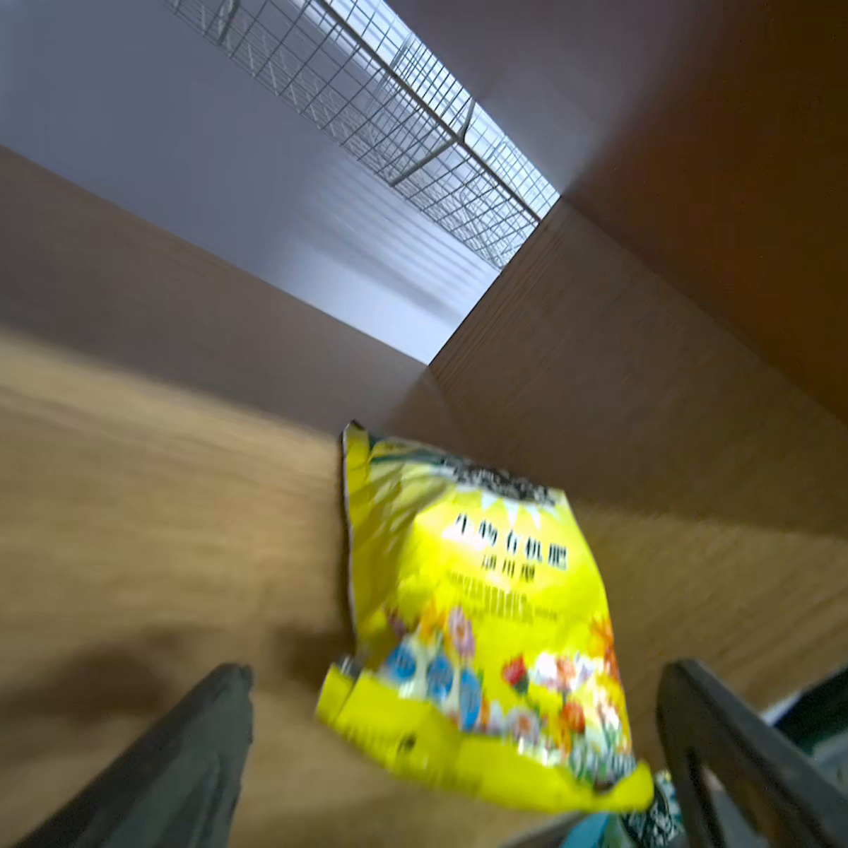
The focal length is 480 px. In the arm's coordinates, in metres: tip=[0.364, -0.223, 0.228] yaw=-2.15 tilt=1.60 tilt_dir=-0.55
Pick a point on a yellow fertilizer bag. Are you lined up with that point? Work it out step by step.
Yellow fertilizer bag: at (475, 693)
Spot straight below the gripper: (376, 751)
Offset right in the image ≈ 0.020 m
Offset up in the image ≈ 0.015 m
Image right, in the arm's axes = (cos(yaw), sin(yaw)) = (cos(-2.15), sin(-2.15)) = (-0.547, -0.837)
Image up, in the arm's axes = (-sin(yaw), cos(yaw)) = (0.837, -0.547)
Move = offset right × image right + offset up × image up = 0.020 × (-0.547, -0.837) + 0.015 × (0.837, -0.547) = (0.002, -0.025) m
Goal = tip + move = (0.364, -0.223) + (0.002, -0.025) = (0.366, -0.248) m
Length of the move = √(0.002² + (-0.025)²) = 0.025 m
Lined up (within 0.02 m)? 0.025 ≥ 0.02, so no
